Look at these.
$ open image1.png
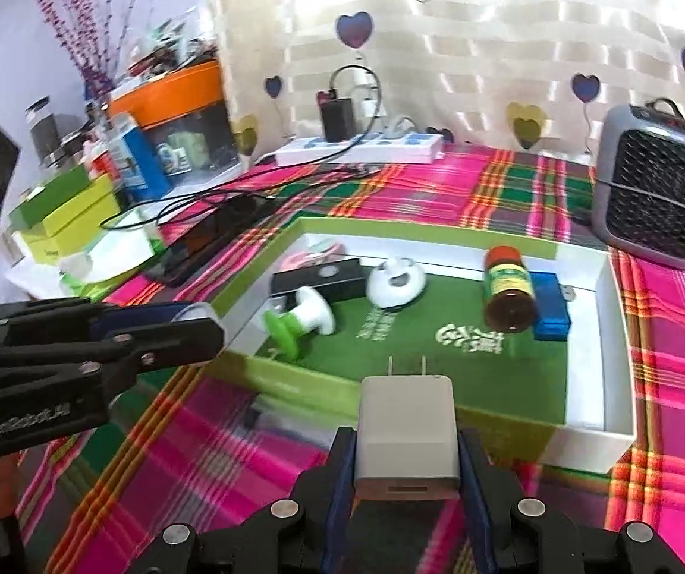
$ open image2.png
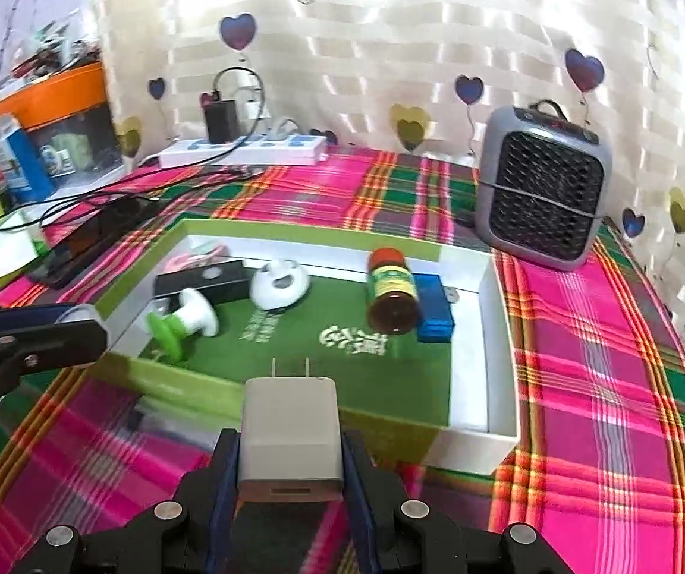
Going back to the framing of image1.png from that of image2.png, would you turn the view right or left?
Left.
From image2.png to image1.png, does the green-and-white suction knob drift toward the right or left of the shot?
Right.
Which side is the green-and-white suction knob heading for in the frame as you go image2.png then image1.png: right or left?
Right.
